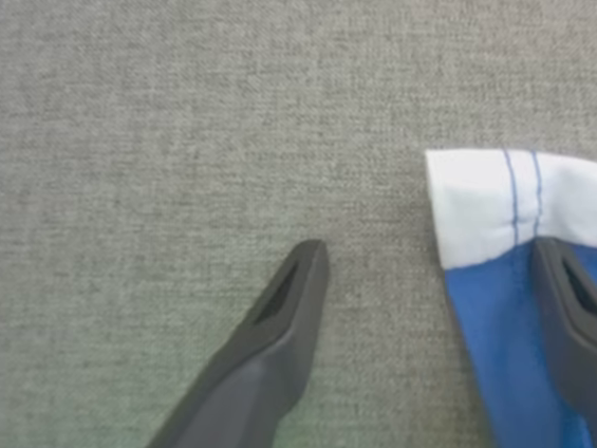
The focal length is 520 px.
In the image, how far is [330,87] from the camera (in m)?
0.12

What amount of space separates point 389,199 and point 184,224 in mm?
42

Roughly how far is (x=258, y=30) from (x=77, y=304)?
2.78 inches

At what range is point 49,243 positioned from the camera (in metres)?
0.12

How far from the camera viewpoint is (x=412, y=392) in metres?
0.10

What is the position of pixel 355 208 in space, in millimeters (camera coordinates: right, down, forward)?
(12, -3, 106)

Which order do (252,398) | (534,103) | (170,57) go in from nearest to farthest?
(252,398) → (534,103) → (170,57)

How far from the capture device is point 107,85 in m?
0.13

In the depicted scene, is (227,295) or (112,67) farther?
(112,67)

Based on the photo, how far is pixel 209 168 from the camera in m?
0.12

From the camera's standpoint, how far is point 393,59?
0.12 metres

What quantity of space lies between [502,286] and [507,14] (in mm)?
65

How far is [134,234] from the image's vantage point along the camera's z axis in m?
0.11

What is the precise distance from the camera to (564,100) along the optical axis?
104 mm

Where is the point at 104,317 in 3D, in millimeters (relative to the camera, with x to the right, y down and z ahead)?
(-37, 18, 111)

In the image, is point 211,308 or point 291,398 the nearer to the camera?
point 291,398

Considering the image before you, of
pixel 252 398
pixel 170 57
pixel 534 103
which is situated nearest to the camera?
pixel 252 398

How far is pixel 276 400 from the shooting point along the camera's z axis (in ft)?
0.27

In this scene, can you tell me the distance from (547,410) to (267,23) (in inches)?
4.05

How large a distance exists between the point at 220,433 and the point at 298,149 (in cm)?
6.1

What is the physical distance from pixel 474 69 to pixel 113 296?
9.0 centimetres

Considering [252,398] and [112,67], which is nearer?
[252,398]

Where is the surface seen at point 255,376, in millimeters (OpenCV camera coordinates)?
(-6, 22, 79)
